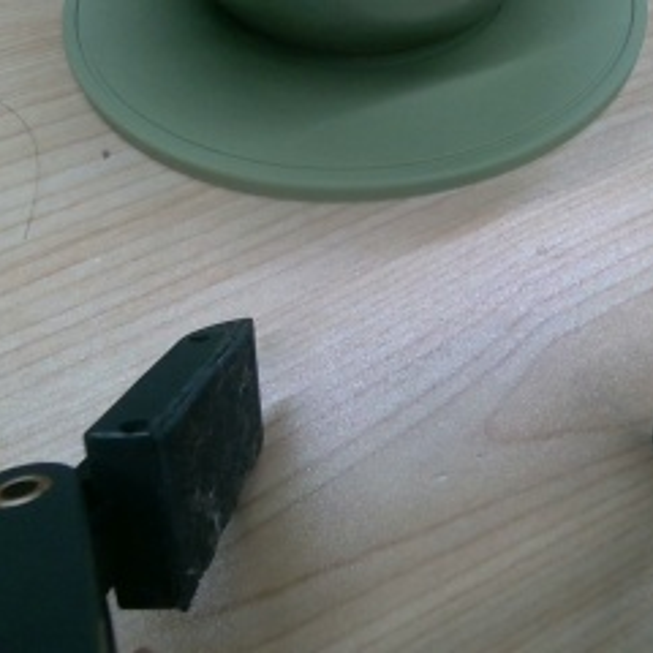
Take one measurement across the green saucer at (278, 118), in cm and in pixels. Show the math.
Real size ~ 12.7 cm
Edge pixels: (91, 99), (610, 99)
Size in pixels = 610 - 91 = 519 px
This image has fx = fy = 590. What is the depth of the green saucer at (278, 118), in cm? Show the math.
Distance = focal length * real size / size in pixels = 590 * 12.7 / 519 = 14.4 cm
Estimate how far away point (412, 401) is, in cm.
10.9
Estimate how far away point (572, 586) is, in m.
0.093
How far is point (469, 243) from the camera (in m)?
0.126
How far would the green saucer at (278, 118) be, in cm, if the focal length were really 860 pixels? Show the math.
Distance = focal length * real size / size in pixels = 860 * 12.7 / 519 = 21.0 cm
